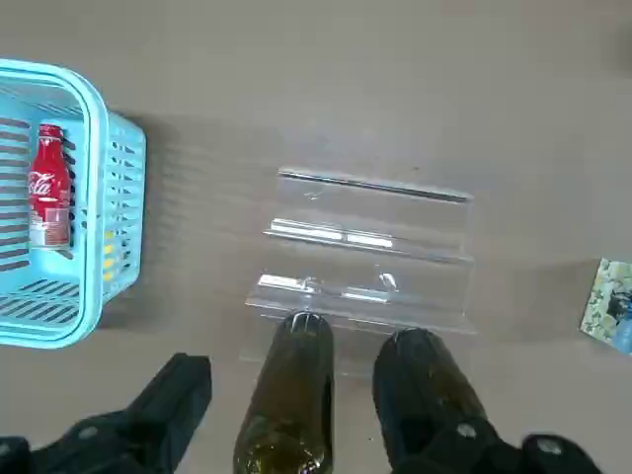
Question: Whats the length of the small red bottle at pixel (49, 178)
I need it in inches. Leave out the unit.
Answer: 7.2

Question: What's the camera depth reading for the dark wine bottle at pixel (283, 438)? I need it in inches. Leave out the unit.
Answer: 10.1

Question: Length of the straight line joining the small red bottle at pixel (49, 178) and the dark wine bottle at pixel (283, 438)? I need it in inches. Leave out the unit.
Answer: 20.7

